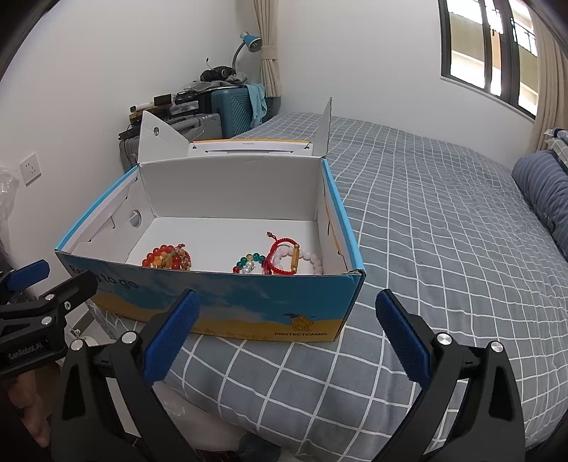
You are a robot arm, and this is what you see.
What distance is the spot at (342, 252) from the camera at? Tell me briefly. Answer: The depth of the spot at (342, 252) is 19.3 centimetres.
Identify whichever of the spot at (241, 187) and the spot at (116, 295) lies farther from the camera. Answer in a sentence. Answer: Ranking the spot at (241, 187) and the spot at (116, 295) by depth, the farther comes out as the spot at (241, 187).
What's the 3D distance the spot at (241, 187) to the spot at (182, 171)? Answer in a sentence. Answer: A string stretched from the spot at (241, 187) to the spot at (182, 171) would measure 11.1 centimetres.
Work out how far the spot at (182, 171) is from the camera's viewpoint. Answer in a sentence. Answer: The camera is separated from the spot at (182, 171) by 33.5 centimetres.
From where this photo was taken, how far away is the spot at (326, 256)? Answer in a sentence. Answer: From the lens, the spot at (326, 256) is about 28.1 centimetres away.
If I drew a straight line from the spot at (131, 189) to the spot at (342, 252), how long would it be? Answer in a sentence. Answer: The estimated distance from the spot at (342, 252) to the spot at (131, 189) is 35.8 centimetres.
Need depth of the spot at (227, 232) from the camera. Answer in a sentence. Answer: Looking through the camera, the spot at (227, 232) is about 36.4 centimetres away.
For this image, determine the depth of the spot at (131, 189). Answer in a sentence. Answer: Looking through the camera, the spot at (131, 189) is about 30.6 centimetres away.
